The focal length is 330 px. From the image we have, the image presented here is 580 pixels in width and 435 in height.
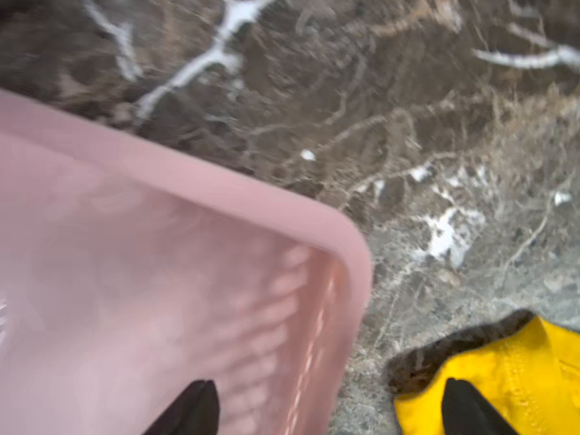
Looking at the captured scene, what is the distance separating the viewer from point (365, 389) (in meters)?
0.17

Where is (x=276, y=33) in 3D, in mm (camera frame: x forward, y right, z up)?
(182, -6, 96)

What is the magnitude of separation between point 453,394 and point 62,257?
0.20 meters

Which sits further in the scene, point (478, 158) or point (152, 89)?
point (152, 89)

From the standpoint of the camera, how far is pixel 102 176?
195mm

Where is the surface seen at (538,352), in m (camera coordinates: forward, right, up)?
(0.142, 0.118, -0.060)

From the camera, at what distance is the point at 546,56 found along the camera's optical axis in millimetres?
157

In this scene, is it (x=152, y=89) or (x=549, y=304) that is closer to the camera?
(x=549, y=304)

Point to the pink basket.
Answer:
[224, 184]

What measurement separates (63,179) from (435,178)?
8.06 inches

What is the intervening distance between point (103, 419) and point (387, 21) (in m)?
0.25

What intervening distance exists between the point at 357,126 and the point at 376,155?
18mm

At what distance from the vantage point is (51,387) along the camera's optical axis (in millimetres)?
195

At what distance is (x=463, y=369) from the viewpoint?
0.15 meters

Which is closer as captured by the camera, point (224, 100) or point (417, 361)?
point (417, 361)

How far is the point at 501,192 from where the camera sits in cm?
15.9

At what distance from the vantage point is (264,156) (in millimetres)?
181

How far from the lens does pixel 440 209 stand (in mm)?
164
